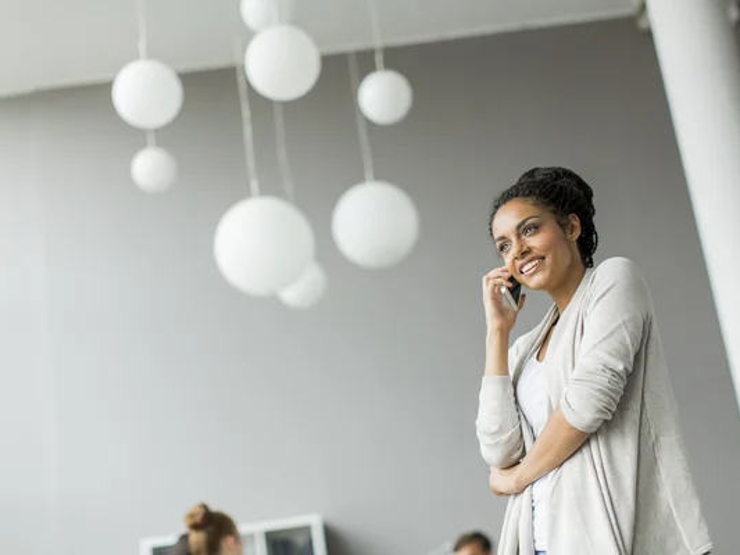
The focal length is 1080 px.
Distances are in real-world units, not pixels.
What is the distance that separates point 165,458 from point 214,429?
0.28 metres

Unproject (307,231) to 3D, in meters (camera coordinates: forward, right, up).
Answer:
(2.25, -0.13, 0.10)

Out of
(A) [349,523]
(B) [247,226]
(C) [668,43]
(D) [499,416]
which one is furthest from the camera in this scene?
(A) [349,523]

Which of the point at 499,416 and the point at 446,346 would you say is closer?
the point at 499,416

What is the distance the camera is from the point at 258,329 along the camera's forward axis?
18.5ft

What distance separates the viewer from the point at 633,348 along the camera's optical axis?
1.39 metres

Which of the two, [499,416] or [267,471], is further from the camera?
[267,471]

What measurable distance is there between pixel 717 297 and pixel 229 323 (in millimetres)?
2486

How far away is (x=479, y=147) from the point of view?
5911mm

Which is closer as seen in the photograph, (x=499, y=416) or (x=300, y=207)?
(x=499, y=416)

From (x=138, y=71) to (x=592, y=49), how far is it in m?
3.42

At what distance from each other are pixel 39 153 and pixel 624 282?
500cm

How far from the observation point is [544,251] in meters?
1.50

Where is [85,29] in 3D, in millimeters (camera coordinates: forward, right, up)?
(5468, -1435, 1250)

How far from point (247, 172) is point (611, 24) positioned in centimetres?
221

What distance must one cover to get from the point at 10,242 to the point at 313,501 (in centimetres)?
212

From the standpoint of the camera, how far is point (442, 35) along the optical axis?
604 centimetres

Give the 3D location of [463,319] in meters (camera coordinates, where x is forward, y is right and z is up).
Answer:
(5.66, 0.49, -0.22)

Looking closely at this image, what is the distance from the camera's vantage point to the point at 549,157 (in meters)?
5.91

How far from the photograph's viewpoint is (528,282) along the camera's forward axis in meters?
1.51

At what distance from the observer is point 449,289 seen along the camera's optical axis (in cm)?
569

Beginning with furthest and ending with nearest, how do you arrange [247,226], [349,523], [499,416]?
[349,523]
[247,226]
[499,416]

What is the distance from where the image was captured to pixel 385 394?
5.55 metres
